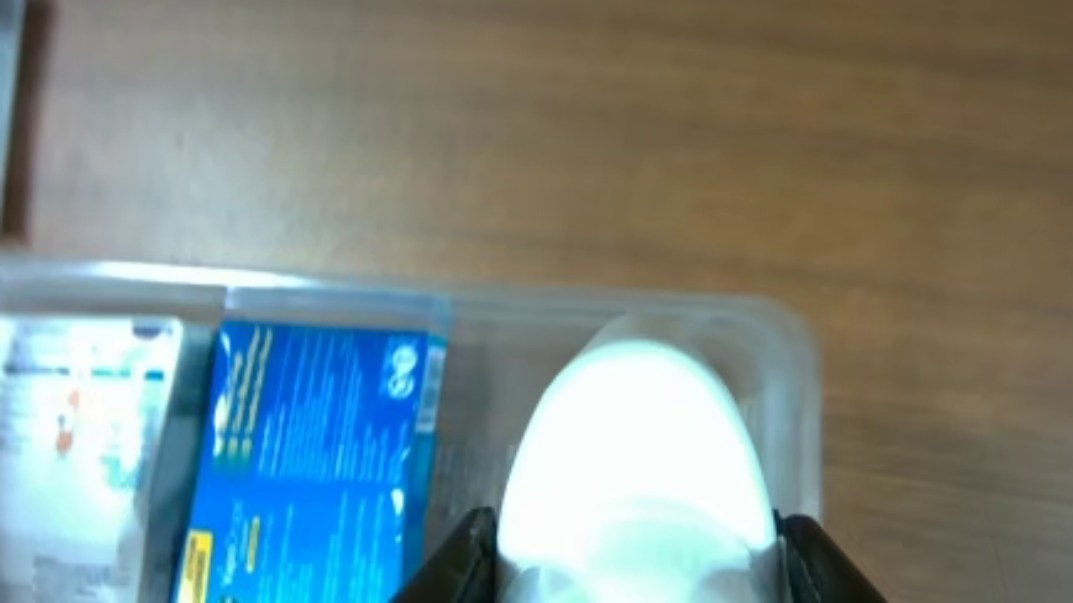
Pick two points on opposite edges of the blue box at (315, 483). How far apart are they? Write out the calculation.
Physical span ~ 8.0 cm
Edges: (202, 470), (425, 496)
Span in pixels = sqrt((425 - 202)**2 + (496 - 470)**2) = 225 px
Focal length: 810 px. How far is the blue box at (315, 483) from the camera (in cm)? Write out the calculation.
Depth = focal length * physical span / span in pixels = 810 * 8.0 / 225 = 28.8 cm
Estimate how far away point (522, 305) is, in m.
0.33
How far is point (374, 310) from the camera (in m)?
0.34
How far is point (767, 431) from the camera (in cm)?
31.9
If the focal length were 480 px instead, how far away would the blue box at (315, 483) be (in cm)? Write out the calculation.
Depth = focal length * physical span / span in pixels = 480 * 8.0 / 225 = 17.1 cm
